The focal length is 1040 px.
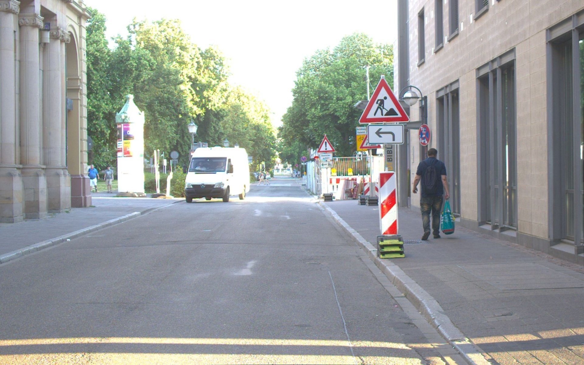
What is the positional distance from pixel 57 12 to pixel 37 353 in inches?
1002

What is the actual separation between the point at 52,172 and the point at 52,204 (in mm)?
963

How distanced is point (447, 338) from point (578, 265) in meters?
5.41

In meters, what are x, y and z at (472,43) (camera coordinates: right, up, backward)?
(4.11, 3.01, -23.45)

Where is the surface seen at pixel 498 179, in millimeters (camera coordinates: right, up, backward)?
(4330, -10, -21692)

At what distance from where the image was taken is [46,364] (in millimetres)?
8177

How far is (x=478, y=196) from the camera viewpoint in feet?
74.8

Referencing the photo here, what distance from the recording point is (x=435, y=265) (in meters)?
15.4

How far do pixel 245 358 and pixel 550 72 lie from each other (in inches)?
374

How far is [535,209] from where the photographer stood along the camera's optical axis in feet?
57.1

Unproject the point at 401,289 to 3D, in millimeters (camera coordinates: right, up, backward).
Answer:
(1466, -1436, -13665)

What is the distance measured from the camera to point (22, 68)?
27874 mm

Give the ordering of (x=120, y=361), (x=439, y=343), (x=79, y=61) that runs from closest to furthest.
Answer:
1. (x=120, y=361)
2. (x=439, y=343)
3. (x=79, y=61)

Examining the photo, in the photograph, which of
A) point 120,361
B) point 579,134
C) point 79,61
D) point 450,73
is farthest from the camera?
point 79,61

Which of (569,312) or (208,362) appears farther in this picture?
(569,312)

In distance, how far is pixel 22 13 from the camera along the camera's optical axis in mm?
27829

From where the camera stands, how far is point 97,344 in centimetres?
913

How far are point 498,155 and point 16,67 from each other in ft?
43.4

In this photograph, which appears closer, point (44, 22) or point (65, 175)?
point (44, 22)

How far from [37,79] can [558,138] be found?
18640mm

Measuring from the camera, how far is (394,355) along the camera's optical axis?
8805mm

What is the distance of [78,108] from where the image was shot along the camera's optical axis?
3718cm
